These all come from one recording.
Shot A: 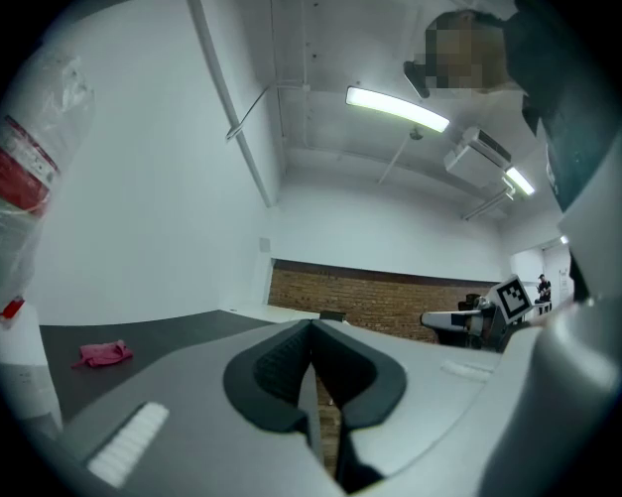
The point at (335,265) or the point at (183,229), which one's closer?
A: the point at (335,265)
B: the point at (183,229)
B
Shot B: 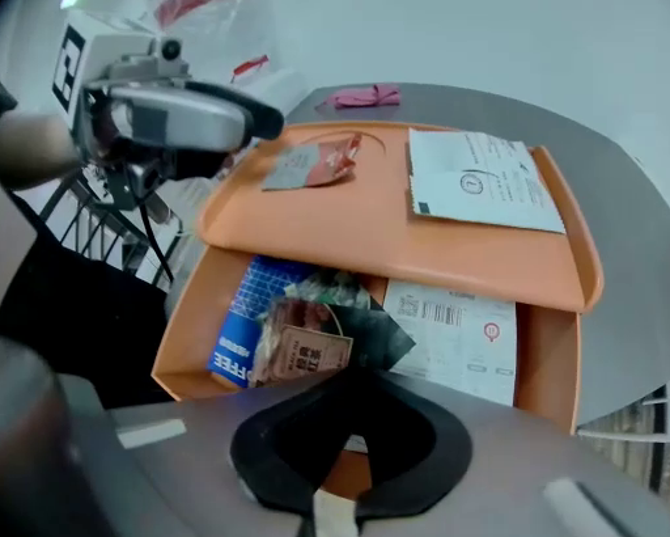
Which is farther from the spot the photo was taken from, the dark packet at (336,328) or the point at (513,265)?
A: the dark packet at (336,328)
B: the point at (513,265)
A
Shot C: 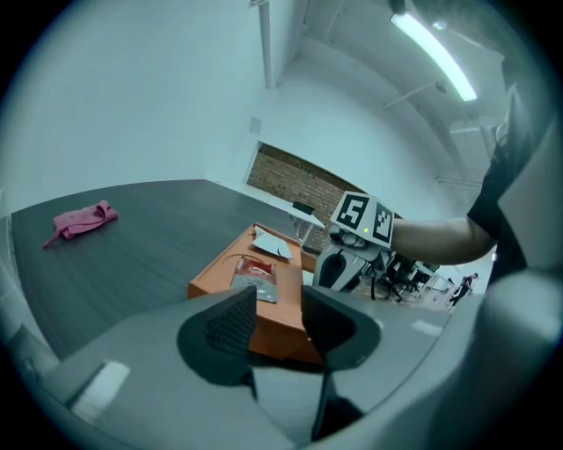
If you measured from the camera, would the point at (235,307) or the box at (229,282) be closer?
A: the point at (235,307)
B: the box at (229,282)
A
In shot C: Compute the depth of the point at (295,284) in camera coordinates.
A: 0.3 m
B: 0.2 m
B
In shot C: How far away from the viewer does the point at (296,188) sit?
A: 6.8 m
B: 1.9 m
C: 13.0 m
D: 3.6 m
B
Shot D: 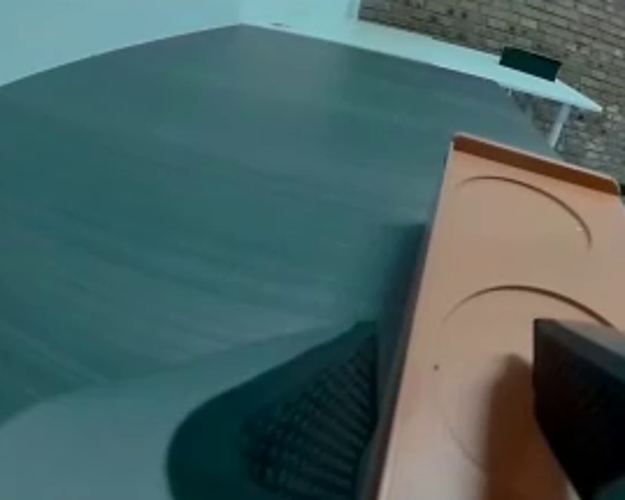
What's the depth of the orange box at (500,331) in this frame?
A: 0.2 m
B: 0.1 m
B
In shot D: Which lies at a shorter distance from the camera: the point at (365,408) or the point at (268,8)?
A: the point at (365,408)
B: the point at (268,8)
A
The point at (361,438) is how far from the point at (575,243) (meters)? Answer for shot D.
0.1 m.
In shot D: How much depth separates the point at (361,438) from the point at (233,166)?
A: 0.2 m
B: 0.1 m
A
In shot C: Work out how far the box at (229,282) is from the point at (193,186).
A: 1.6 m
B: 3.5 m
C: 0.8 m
C
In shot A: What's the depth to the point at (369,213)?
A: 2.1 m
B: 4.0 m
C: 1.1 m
A
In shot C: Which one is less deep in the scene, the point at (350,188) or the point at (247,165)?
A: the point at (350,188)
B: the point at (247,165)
B
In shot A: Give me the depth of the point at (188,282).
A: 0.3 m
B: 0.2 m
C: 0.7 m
C
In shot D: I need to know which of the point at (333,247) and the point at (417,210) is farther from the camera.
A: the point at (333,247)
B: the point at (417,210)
B
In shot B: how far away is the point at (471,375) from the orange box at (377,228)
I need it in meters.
0.1 m.
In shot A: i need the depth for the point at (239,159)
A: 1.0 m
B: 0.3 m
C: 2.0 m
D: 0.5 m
A
